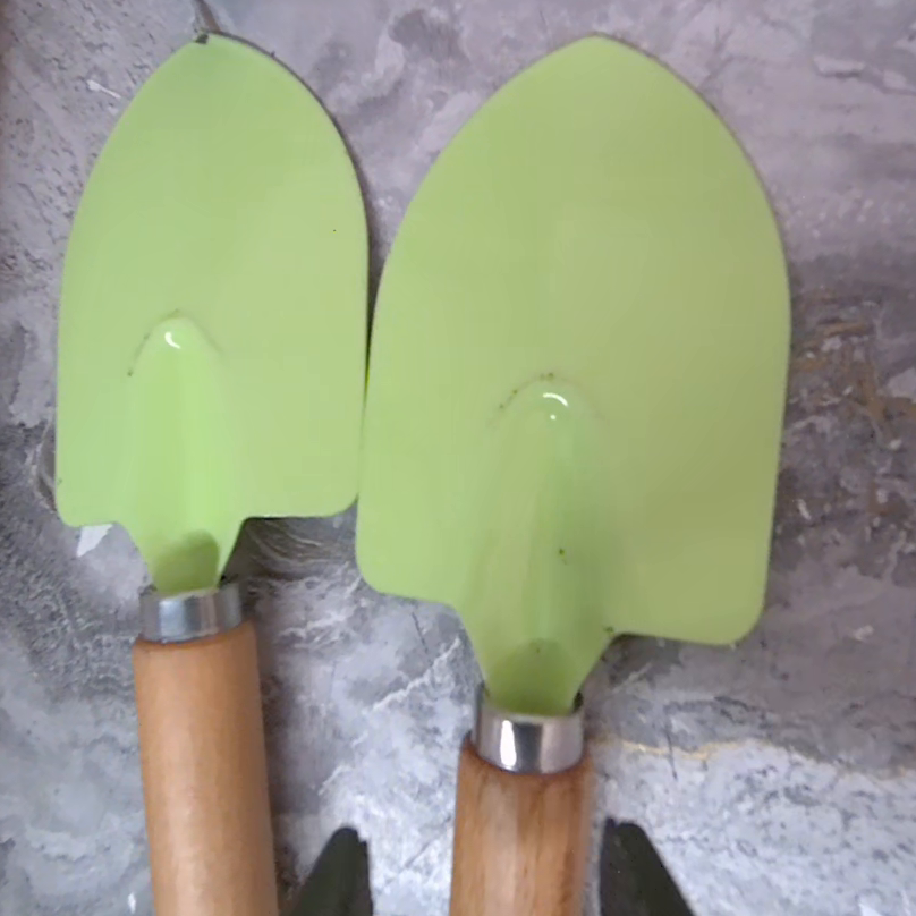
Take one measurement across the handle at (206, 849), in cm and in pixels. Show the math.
Physical size ≈ 2.1 cm
Edge pixels: (151, 854), (271, 844)
Size in pixels = √((271 - 151)² + (854 - 844)²) = 120 px
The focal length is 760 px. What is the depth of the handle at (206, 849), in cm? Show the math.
Depth = focal length · physical size / size in pixels = 760 · 2.1 / 120 = 13.3 cm
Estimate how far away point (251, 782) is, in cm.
14.5
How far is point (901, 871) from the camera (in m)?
0.124
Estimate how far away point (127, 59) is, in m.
0.167
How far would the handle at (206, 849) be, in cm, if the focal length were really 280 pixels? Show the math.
Depth = focal length · physical size / size in pixels = 280 · 2.1 / 120 = 4.9 cm
